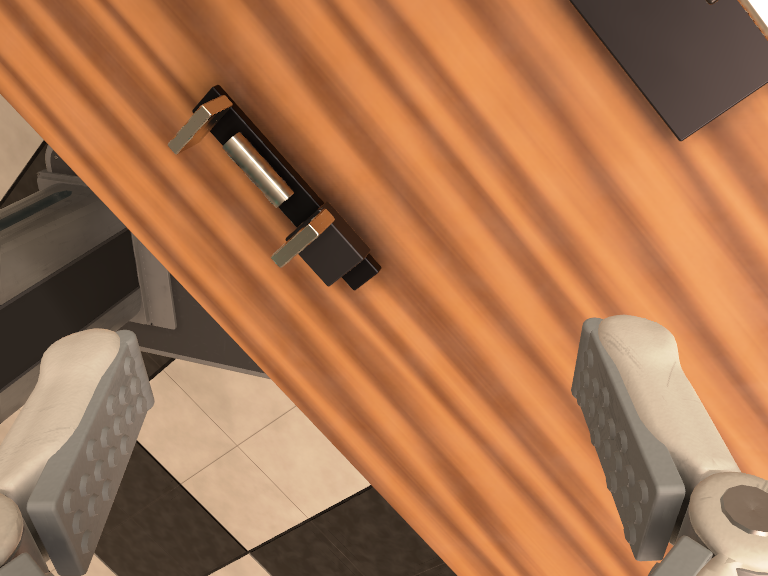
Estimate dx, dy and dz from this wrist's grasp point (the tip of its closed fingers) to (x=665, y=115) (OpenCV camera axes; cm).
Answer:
(21.0, -13.8, 41.5)

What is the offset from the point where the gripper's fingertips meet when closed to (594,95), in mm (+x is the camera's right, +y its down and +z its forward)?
(166, -159, 441)

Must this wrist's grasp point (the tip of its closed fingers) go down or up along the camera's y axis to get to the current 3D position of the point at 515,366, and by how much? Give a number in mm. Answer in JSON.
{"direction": "down", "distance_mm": 64}

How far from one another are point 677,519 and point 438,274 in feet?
1.910

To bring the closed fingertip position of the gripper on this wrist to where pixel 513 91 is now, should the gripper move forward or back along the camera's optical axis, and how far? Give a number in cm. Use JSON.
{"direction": "forward", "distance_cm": 46.0}

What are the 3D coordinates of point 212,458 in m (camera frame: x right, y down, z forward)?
(-0.494, 0.491, 2.103)

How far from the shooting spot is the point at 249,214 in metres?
0.713

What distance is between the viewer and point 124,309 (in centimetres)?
146.8

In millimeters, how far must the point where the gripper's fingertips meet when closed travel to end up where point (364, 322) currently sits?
609

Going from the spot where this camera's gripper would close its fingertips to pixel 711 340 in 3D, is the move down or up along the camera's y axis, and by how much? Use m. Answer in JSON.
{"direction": "down", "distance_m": 0.033}

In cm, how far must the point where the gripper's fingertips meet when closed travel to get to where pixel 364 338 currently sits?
61.9

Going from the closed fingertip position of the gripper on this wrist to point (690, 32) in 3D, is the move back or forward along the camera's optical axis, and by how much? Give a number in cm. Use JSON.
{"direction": "forward", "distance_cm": 38.5}

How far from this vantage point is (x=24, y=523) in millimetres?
89

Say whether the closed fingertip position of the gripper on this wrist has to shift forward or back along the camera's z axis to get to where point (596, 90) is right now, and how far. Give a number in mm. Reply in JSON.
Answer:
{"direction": "forward", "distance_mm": 439}

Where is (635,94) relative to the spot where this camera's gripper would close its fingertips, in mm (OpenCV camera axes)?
(194, -157, 432)

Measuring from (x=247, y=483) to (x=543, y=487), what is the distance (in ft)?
4.944

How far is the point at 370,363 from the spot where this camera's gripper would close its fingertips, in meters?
0.633

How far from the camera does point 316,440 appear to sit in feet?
6.354

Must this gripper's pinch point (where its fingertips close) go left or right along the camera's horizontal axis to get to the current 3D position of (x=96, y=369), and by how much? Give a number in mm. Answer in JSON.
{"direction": "left", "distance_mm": 38}

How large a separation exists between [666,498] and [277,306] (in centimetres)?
68.2
